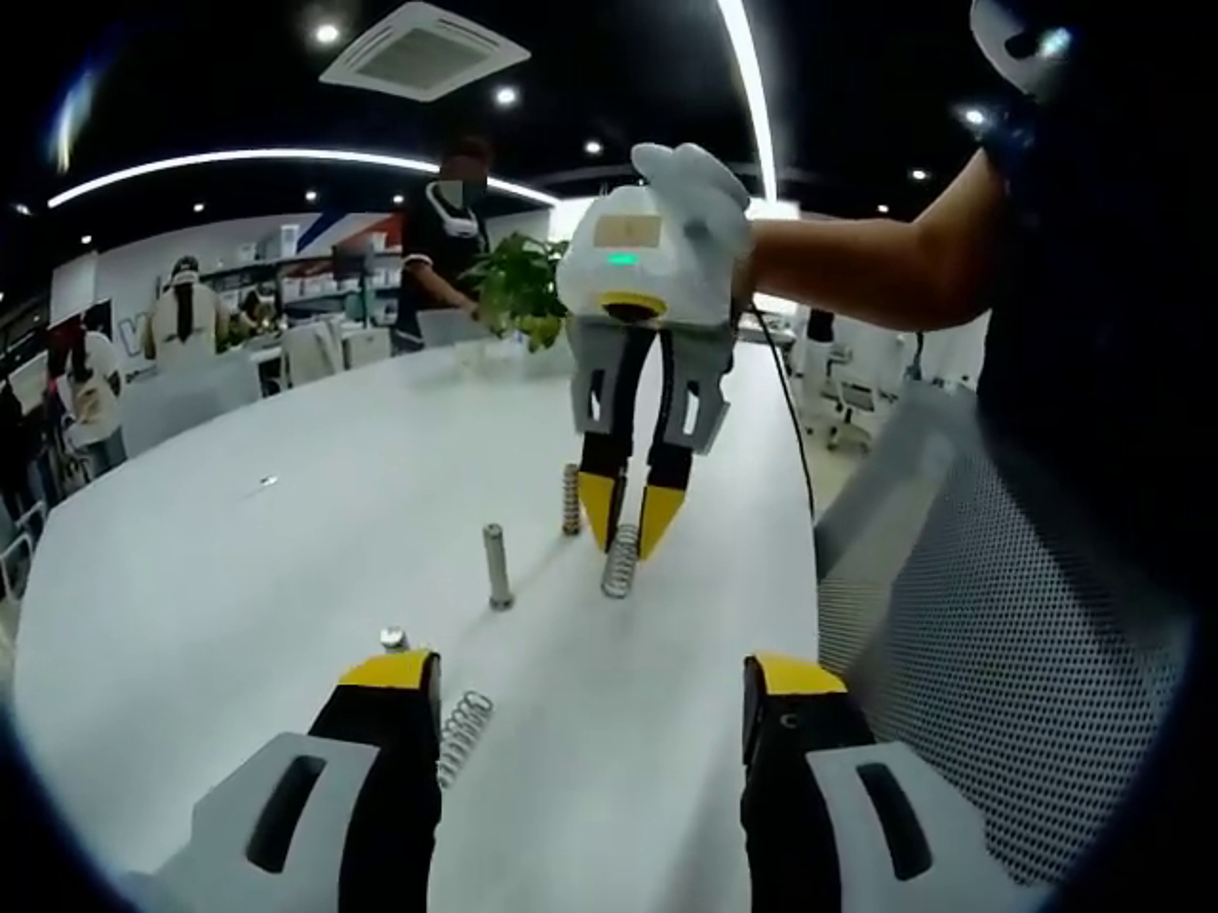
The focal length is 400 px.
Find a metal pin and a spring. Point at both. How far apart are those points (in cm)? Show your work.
Metal pin: pixel (491, 533), depth ≈ 21.4 cm
Spring: pixel (623, 552), depth ≈ 22.0 cm
Difference across the image ≈ 7.3 cm
Depth difference = 22.0 - 21.4 = 0.6 cm
Straight-line distance = √(difference across the image² + depth difference²) = √(7.3² + 0.6²) = 7.3 cm
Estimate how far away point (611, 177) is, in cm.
398.8
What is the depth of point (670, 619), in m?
0.241
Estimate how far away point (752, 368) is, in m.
1.129
